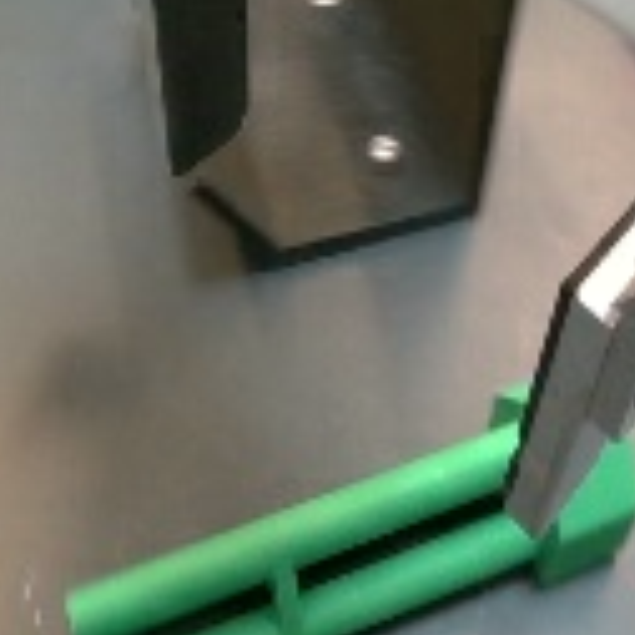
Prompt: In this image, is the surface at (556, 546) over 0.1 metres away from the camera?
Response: yes

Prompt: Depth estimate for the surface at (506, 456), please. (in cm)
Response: 20.6 centimetres

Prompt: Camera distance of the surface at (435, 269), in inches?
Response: 11.1 inches

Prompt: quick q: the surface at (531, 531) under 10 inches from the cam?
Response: yes

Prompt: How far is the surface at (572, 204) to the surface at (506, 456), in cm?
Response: 12.2 centimetres

